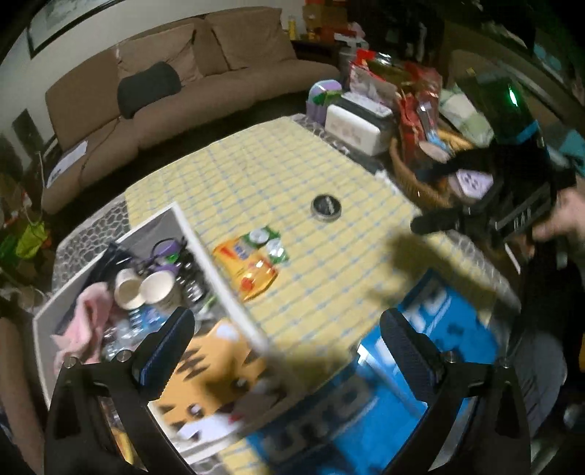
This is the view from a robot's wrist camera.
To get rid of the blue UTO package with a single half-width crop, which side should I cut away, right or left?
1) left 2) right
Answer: 2
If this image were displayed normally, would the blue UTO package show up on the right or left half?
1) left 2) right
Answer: 2
